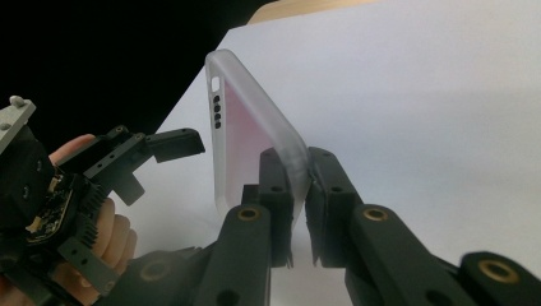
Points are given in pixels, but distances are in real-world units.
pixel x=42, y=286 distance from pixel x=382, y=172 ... 0.24 metres.
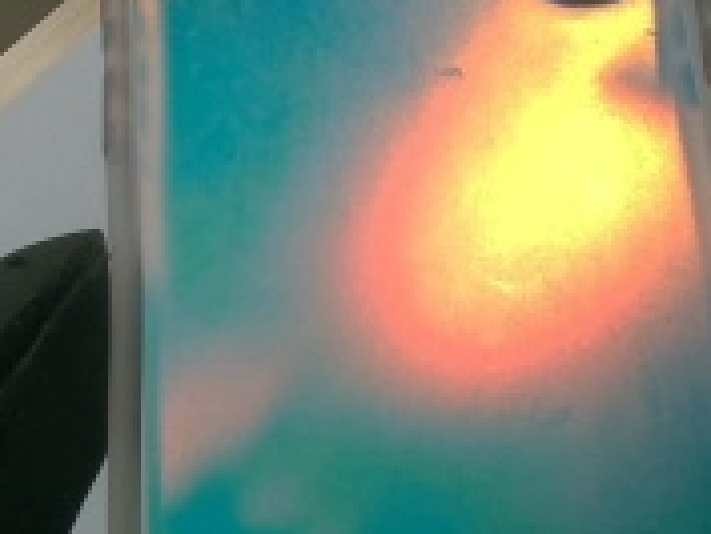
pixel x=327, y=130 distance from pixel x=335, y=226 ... 0.01 metres.
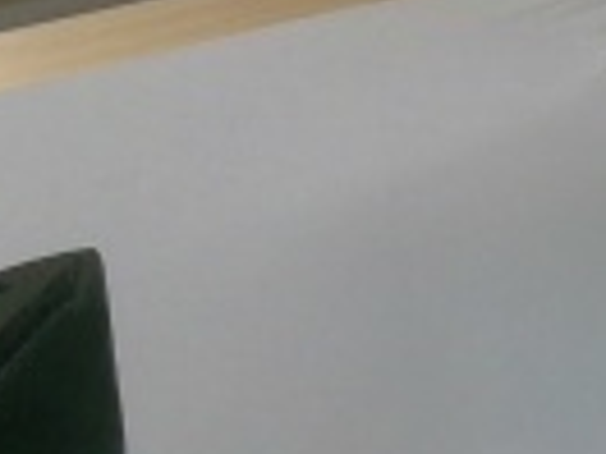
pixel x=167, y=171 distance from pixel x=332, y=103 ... 0.07 metres.
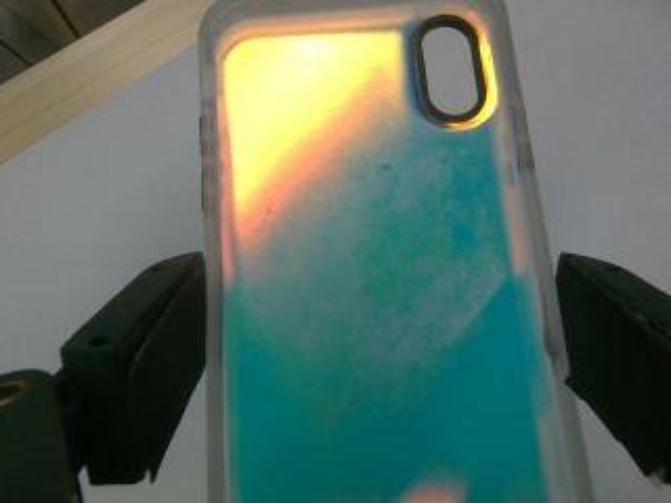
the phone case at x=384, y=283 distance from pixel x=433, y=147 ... 0.03 metres.
